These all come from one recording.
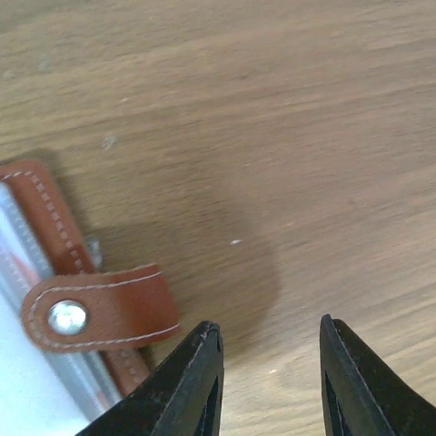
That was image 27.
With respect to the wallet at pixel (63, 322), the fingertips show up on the right side of the frame.
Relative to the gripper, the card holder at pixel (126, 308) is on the left.
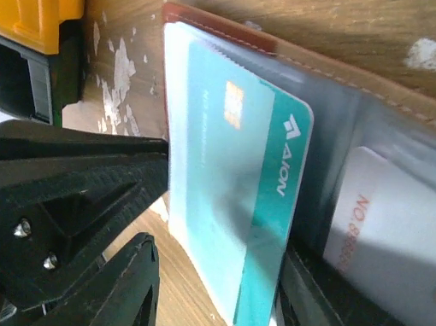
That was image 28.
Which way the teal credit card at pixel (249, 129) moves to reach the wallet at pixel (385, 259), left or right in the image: right.
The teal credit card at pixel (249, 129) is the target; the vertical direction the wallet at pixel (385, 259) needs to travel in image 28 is up.
